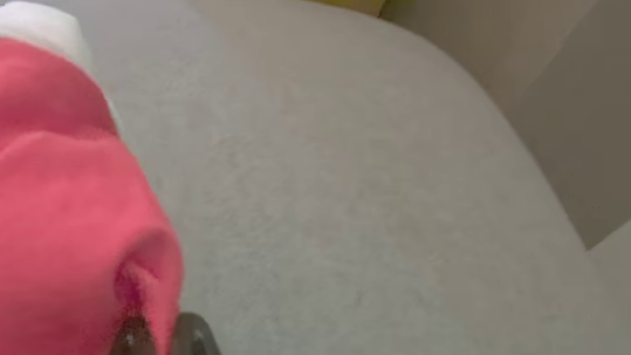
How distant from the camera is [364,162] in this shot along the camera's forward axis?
303mm

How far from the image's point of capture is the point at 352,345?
0.223m

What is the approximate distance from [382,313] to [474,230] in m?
0.084

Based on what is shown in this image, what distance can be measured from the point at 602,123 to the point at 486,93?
0.132 m

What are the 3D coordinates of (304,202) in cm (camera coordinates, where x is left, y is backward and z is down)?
(0.5, -26.5, 1.1)

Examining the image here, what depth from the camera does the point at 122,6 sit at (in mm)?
322

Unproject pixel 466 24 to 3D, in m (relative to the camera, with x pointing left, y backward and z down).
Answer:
(-0.111, -0.519, -0.115)

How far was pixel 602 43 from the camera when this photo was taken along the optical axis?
1.527ft

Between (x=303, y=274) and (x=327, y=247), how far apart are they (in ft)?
0.067

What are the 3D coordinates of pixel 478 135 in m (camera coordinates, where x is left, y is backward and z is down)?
(-0.091, -0.380, -0.022)

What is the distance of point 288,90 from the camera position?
1.058ft

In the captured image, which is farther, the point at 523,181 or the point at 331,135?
the point at 523,181

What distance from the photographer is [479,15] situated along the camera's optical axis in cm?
50.8

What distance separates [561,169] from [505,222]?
0.868 feet

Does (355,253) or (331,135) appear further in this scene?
(331,135)

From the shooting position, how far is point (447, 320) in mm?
252

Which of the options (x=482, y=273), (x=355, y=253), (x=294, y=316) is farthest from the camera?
(x=482, y=273)

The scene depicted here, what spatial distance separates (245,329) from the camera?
0.675 feet

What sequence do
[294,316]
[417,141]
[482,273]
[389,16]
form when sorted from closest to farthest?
[294,316]
[482,273]
[417,141]
[389,16]

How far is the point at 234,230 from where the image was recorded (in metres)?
0.236

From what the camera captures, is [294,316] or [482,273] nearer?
[294,316]

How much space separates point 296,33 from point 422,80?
0.083 meters

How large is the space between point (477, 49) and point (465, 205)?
0.226 meters
